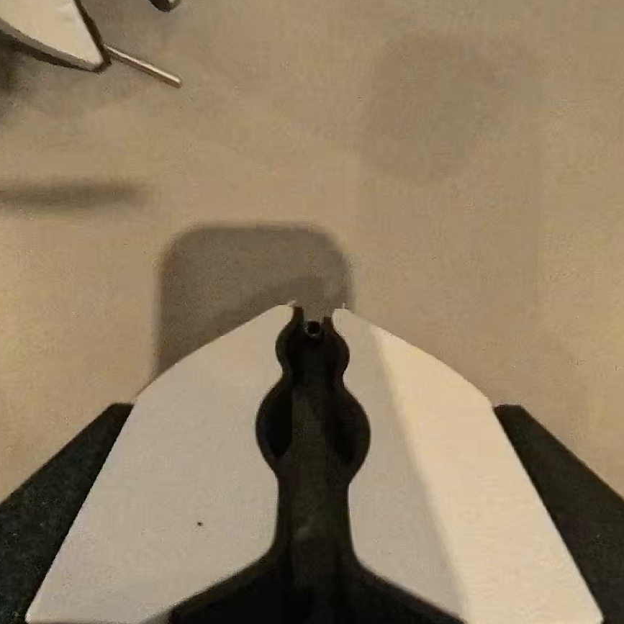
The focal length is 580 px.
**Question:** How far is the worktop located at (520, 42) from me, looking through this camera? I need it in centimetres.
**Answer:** 18.0

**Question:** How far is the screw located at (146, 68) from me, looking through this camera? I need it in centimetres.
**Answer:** 17.1

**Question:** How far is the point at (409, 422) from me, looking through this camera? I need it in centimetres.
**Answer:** 9.0

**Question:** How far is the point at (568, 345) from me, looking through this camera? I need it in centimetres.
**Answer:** 14.8

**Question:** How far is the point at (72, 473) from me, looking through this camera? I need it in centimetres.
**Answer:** 8.0

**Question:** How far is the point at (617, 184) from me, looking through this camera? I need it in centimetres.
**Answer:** 16.4

